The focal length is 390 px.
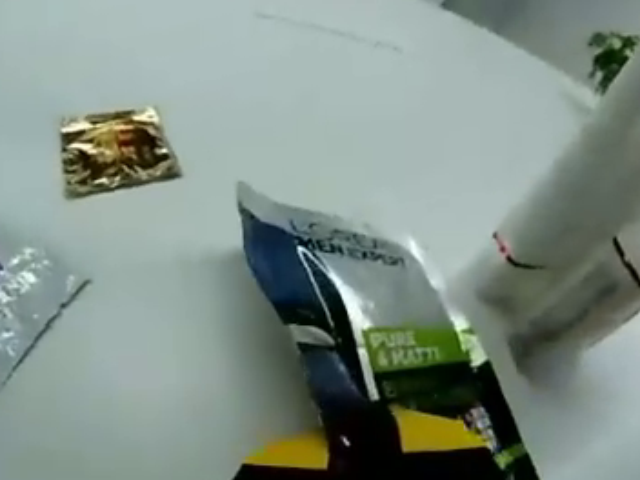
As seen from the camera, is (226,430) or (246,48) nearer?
(226,430)

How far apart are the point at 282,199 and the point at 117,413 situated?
0.135 m

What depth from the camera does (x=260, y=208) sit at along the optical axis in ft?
0.468

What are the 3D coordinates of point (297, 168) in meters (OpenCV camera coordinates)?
(-0.014, -0.043, 0.228)

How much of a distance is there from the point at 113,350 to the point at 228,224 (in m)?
0.081

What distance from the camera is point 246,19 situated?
379mm

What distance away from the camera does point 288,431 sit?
127mm

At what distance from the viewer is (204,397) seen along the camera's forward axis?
127 mm

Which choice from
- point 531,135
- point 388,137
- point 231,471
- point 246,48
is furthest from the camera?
point 531,135

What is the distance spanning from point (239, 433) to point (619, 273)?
0.161 meters

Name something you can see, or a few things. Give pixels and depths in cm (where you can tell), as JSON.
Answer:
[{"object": "white table", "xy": [311, 75], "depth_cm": 32.1}, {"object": "silver packet", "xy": [2, 297]}, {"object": "blue-and-green sachet", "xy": [373, 330]}, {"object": "gold packet", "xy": [117, 150], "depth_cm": 19.1}]

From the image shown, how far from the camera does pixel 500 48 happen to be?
2.799 feet

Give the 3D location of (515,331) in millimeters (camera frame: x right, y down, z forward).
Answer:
(104, 50, 184)

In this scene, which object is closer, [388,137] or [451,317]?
[451,317]

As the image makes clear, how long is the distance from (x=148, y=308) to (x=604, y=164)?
0.199m

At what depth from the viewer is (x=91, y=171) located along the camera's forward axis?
6.89 inches

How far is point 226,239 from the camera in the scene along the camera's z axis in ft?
0.577

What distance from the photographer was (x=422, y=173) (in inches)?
10.57
